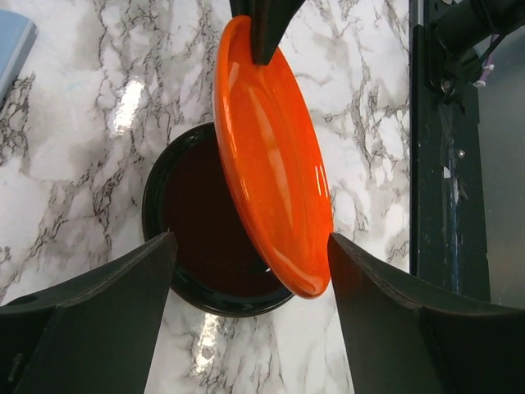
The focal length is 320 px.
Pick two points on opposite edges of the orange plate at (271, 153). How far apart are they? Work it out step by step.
Physical size ≈ 13.8 cm
Edge pixels: (232, 18), (310, 297)
Size in pixels = √((310 − 232)² + (297 − 18)²) = 290 px
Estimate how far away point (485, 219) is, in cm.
42.7
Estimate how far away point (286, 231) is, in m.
0.178
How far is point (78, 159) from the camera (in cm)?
22.7
